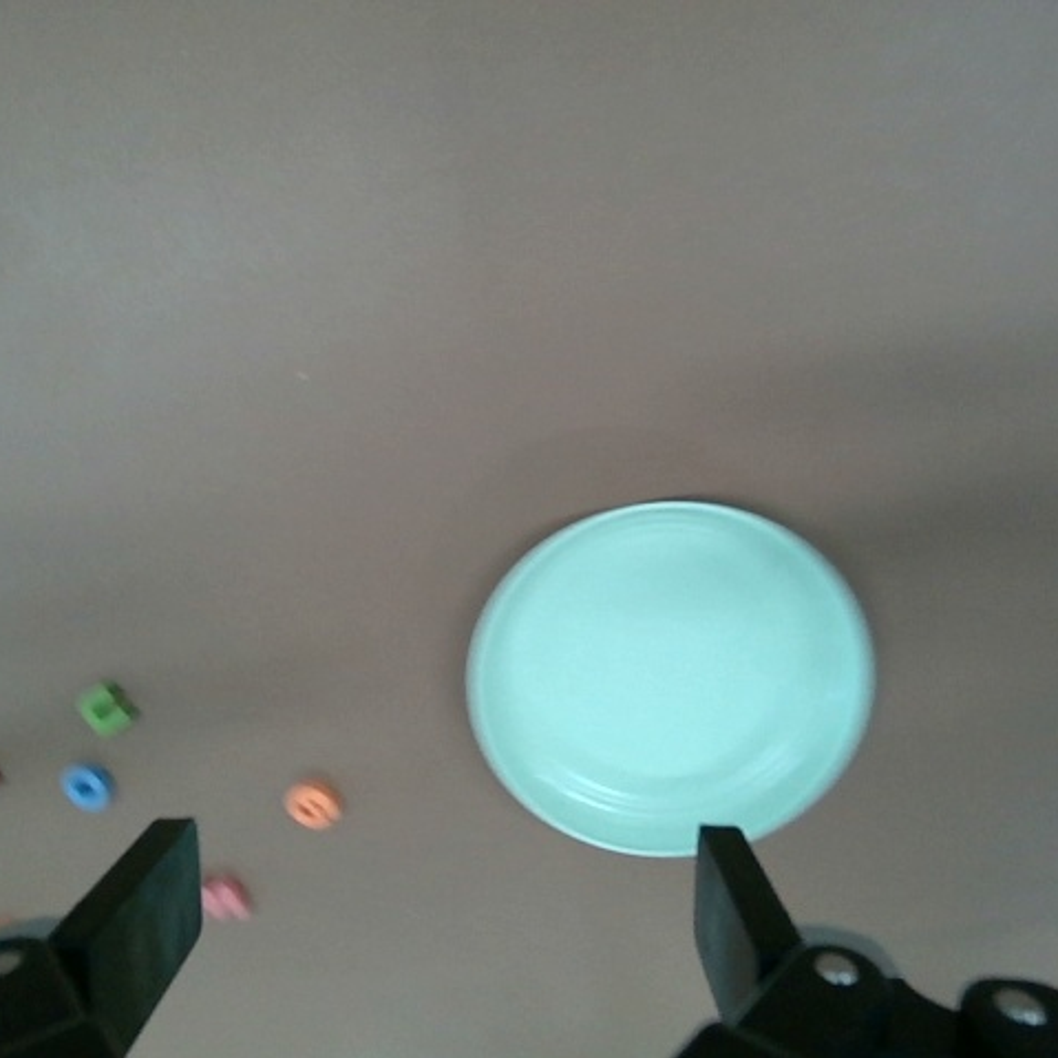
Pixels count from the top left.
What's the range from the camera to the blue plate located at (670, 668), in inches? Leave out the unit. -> 17.7
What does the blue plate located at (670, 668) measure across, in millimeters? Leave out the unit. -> 200
